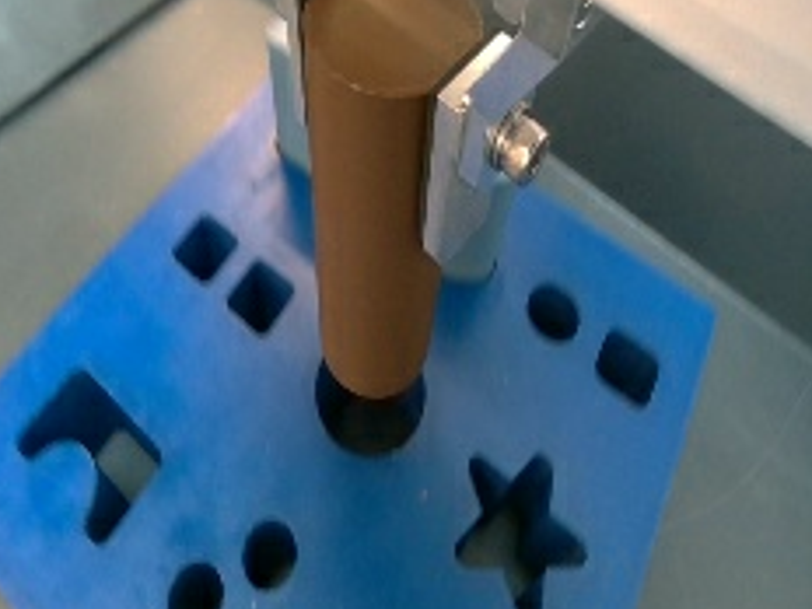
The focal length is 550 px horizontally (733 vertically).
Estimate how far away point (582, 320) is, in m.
0.231
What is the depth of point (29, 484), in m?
0.197
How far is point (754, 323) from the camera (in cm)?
28.9
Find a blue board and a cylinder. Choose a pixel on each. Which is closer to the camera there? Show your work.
Blue board: at (159, 488), depth ≈ 19.7 cm
Cylinder: at (383, 36), depth ≈ 11.9 cm
Depths: 11.9 < 19.7
Closer to the camera: cylinder
